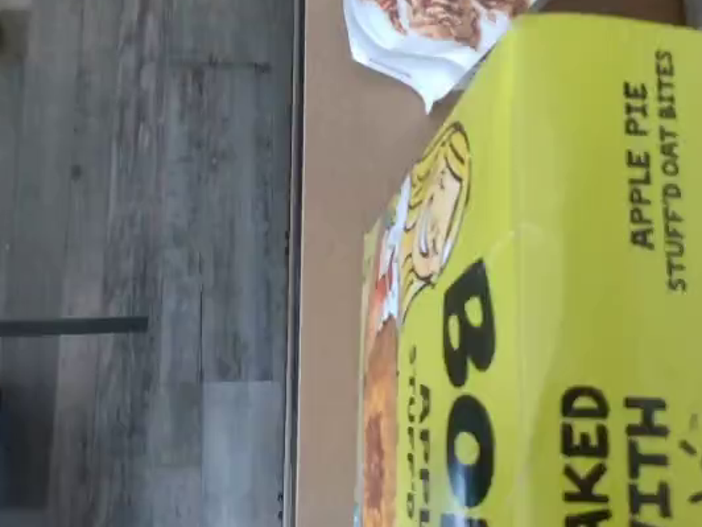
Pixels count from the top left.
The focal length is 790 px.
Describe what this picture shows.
A yellow-green box of apple pie stuffed oat bites, with a cartoon blonde face on it, lies on a brown surface next to part of a white package, with a grey wood-look floor to the left.

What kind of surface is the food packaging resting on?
It is resting on a flat, plain brown surface with a straight edge.

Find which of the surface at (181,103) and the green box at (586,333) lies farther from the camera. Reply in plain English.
It would be the surface at (181,103).

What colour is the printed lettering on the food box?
Black

